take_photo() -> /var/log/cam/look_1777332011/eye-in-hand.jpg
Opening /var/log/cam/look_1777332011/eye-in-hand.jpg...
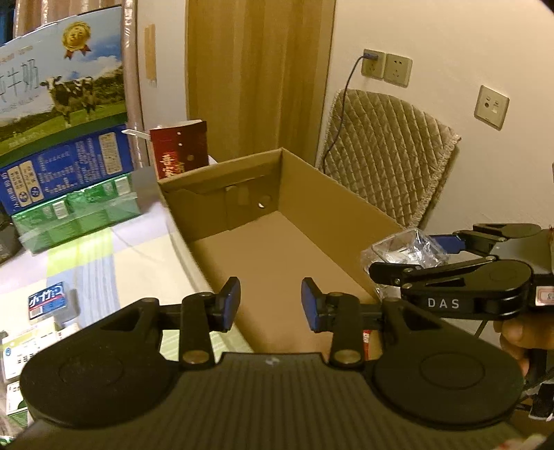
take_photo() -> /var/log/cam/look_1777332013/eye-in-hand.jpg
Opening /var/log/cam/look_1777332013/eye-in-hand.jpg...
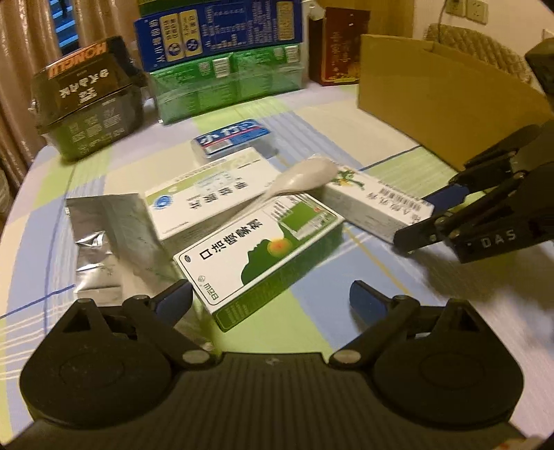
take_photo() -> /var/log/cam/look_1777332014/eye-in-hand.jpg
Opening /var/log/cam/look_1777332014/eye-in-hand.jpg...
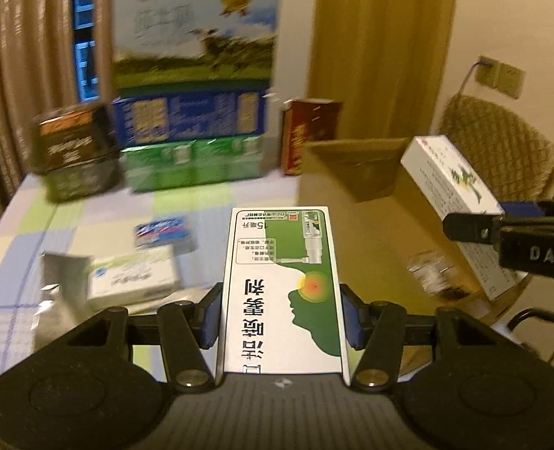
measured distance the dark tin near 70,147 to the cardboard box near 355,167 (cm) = 50.7
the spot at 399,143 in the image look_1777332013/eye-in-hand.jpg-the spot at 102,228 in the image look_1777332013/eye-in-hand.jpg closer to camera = spot at 102,228 in the image look_1777332013/eye-in-hand.jpg
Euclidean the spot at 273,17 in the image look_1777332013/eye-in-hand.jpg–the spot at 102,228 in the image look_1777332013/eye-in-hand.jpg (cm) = 39.6
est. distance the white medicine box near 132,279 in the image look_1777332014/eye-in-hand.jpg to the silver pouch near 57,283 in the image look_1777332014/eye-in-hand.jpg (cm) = 10.0
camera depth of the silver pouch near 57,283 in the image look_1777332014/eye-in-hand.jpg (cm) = 29.9
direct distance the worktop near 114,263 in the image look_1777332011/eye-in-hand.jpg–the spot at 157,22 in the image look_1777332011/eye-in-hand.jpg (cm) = 78.6
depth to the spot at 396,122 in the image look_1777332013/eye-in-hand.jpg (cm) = 32.2
